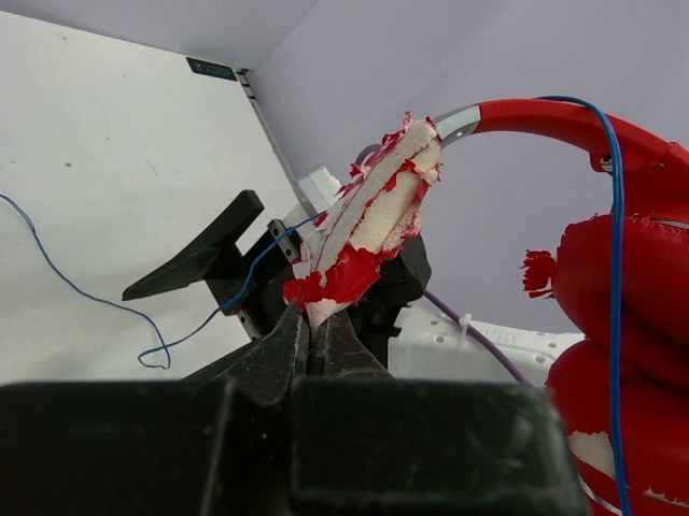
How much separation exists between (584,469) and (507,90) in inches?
24.83

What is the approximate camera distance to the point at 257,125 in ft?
2.687

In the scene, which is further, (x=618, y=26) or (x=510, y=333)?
(x=618, y=26)

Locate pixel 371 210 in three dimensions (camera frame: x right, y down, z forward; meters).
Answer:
(0.010, -0.015, 0.123)

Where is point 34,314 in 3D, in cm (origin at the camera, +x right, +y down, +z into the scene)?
(-30.0, 5.2, 41.6)

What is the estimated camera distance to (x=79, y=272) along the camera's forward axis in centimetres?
46.3

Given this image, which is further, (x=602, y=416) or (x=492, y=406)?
(x=602, y=416)

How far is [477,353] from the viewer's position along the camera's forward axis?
377 millimetres

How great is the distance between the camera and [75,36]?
58.6 cm

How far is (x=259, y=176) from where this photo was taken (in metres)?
0.760

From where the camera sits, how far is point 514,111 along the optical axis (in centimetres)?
13.0

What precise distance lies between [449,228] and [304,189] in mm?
504

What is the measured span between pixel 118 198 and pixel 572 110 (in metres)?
0.536

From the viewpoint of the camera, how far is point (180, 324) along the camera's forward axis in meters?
0.528

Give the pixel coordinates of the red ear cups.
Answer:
(630, 323)

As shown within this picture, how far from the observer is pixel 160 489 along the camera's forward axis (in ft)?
0.098

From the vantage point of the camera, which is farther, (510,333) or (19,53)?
(19,53)

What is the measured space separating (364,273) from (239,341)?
492mm
